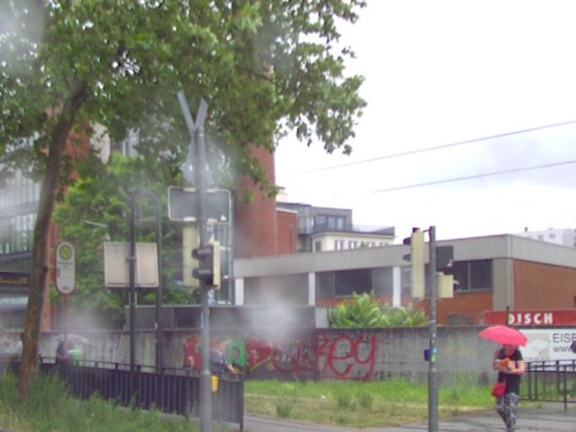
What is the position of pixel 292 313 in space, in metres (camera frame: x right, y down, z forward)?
(0.15, 3.47, 29.47)

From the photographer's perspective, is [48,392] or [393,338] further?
[393,338]

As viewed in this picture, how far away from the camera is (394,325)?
26.0 meters

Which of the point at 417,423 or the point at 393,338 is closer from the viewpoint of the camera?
the point at 417,423

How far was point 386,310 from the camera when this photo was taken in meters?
28.3

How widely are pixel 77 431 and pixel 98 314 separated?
3341 centimetres

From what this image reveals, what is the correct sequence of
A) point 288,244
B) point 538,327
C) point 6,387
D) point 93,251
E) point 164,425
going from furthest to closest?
1. point 288,244
2. point 93,251
3. point 538,327
4. point 6,387
5. point 164,425

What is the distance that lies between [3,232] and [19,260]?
10.5 feet

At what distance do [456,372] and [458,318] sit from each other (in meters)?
2.89

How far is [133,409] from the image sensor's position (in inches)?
615

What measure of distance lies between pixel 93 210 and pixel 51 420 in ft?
114

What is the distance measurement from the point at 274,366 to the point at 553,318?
8.88m

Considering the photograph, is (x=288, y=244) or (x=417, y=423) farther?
(x=288, y=244)

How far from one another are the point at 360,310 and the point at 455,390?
4.61 metres

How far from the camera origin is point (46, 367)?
17.8 metres

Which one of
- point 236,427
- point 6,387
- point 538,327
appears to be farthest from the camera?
point 538,327

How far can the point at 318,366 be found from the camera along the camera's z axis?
26.1 metres

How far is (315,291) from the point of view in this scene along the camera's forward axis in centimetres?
3391

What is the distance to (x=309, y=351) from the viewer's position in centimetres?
2634

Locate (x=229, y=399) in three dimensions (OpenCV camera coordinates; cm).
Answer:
(-103, 313, 1403)

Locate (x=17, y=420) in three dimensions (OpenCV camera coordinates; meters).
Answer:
(-4.99, 3.64, 14.40)

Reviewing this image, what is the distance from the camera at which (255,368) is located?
27141 mm

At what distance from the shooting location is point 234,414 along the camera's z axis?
551 inches
